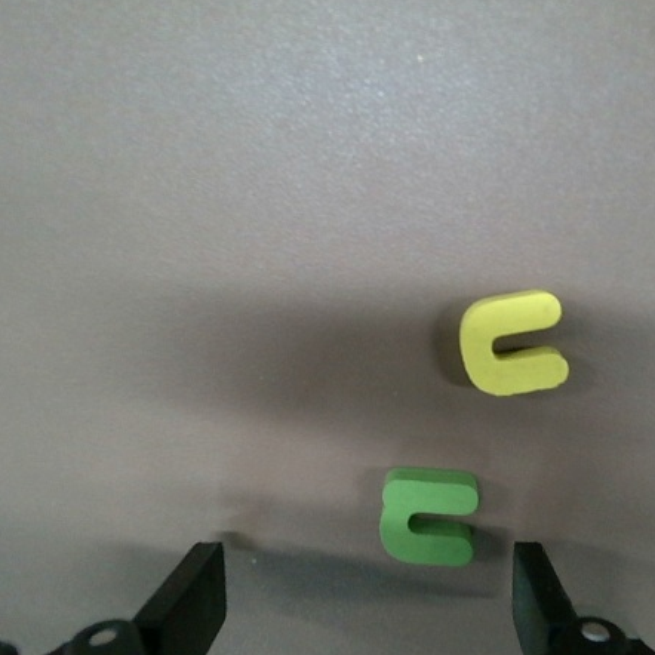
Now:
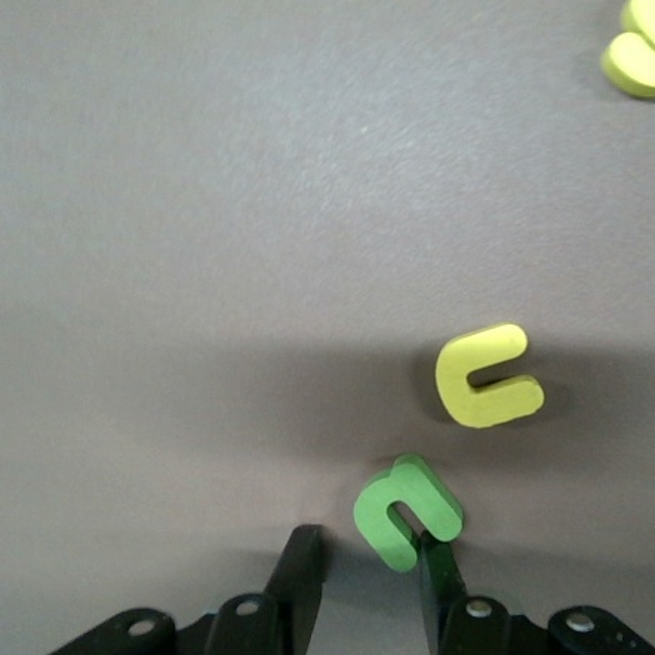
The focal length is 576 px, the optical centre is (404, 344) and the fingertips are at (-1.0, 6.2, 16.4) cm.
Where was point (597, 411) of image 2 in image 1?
[620, 390]
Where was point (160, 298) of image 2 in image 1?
[169, 212]
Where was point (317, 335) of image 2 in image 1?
[338, 277]
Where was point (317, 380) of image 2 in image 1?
[330, 326]
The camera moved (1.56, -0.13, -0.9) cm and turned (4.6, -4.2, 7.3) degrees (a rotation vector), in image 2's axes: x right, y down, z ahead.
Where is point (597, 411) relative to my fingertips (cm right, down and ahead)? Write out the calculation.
Same point in image 1: (620, 390)
Lens distortion: small
Corrected for the turn = (620, 390) rotated by (-4.6, 4.2, -7.3) degrees = (679, 407)
Disparity in x = 679 - 597 = 82 px
Pixels from centre = 679 - 404 = 275 px
Depth = (focal length · move right - pixels from centre · move ahead) / disparity = (576 · 1.56 - 275 · (-0.9)) / 82 = (898.56 - (-247.5)) / 82 = 1146.06 / 82 = 14.0 cm
Right of the camera = (x - centre x) · depth / focal length = (597 - 404) · 14.0 / 576 = 4.7 cm
Down from the camera = (y - centre y) · depth / focal length = (411 - 344) · 14.0 / 576 = 1.6 cm
From the fingertips = (right, down, depth) - fingertips = (4.7, 1.6, 14.0) - (-1.0, 6.2, 16.4) = (5.7, -4.6, -2.4) cm
Would the fingertips close on that exact spot? no
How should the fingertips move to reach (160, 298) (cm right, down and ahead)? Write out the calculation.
Same point in image 1: (169, 212)
Lens distortion: small
Corrected for the turn = (169, 212) rotated by (-4.6, 4.2, -7.3) degrees = (208, 290)
Disparity in x = 208 - 160 = 48 px
Pixels from centre = 208 - 404 = -196 px
Depth = (focal length · move right - pixels from centre · move ahead) / disparity = (576 · 1.56 - (-196) · (-0.9)) / 48 = (898.56 - 176.4) / 48 = 722.16 / 48 = 15.0 cm
Right of the camera = (x - centre x) · depth / focal length = (160 - 404) · 15.0 / 576 = -6.4 cm
Down from the camera = (y - centre y) · depth / focal length = (298 - 344) · 15.0 / 576 = -1.2 cm
From the fingertips = (right, down, depth) - fingertips = (-6.4, -1.2, 15.0) - (-1.0, 6.2, 16.4) = (-5.4, -7.4, -1.4) cm
Would the fingertips close on that exact spot? no
